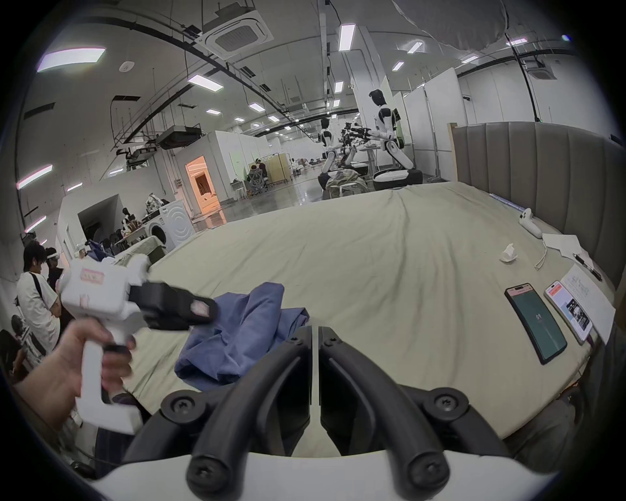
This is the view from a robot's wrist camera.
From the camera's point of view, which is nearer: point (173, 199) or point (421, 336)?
Point (421, 336).

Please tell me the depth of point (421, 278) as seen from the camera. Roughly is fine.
32 cm.

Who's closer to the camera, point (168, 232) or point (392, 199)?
Point (392, 199).

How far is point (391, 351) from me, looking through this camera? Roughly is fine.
22 cm.

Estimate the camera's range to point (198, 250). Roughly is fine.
87 cm.

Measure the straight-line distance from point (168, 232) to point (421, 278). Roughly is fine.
303 cm.

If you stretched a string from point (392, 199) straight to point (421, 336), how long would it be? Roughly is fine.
74 cm.

